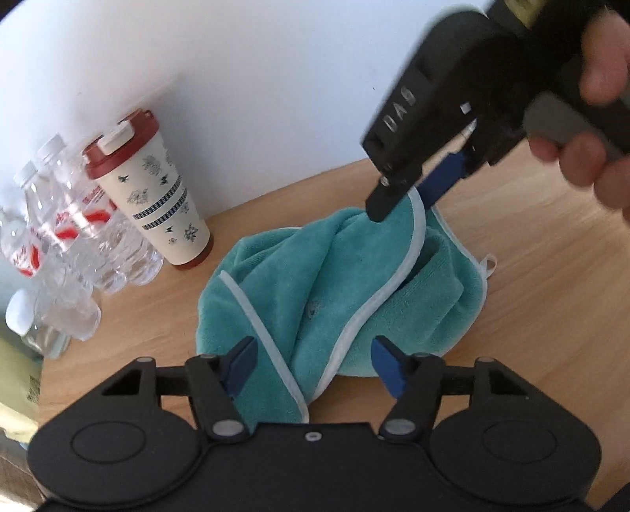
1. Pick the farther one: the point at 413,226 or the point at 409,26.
the point at 409,26
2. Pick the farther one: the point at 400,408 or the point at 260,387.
the point at 260,387
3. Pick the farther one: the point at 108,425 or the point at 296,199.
the point at 296,199
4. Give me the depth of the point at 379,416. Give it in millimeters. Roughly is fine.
189 mm
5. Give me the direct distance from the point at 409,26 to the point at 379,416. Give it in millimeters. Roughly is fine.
415 mm
